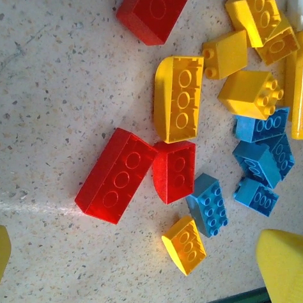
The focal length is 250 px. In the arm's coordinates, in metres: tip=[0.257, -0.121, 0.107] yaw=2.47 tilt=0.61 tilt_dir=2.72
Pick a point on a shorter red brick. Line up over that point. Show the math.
Shorter red brick: pixel (174, 171)
Going straight down, the gripper lands at: (52, 161)
Gap right in the image ≈ 0.092 m
Gap up in the image ≈ -0.021 m
Image right, in the arm's axes = (cos(yaw), sin(yaw)) = (cos(2.47), sin(2.47)) = (-0.783, 0.622)
Image up, in the arm's axes = (-sin(yaw), cos(yaw)) = (-0.622, -0.783)
Move = gap right × image right + gap up × image up = 0.092 × (-0.783, 0.622) + (-0.021) × (-0.622, -0.783) = (-0.059, 0.074) m
Goal = tip + move = (0.257, -0.121) + (-0.059, 0.074) = (0.198, -0.047) m
Distance to move = √((-0.059)² + 0.074²) = 0.095 m
Already lined up (within 0.02 m)? 0.095 ≥ 0.02, so no
